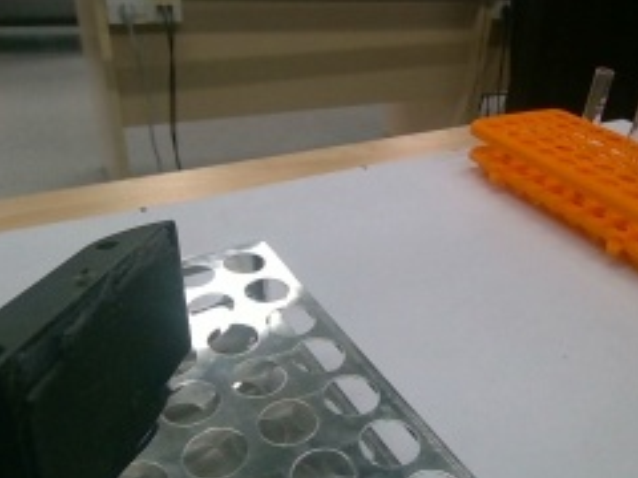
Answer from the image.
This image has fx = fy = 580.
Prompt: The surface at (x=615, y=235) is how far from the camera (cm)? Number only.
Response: 40.3

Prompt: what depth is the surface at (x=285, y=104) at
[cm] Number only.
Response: 173.9

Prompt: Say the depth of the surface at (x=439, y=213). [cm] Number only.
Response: 47.1

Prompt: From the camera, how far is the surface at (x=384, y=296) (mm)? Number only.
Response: 373

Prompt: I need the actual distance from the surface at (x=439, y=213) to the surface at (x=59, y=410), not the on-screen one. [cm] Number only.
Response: 42.6

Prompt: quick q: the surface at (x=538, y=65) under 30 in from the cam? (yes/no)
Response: no

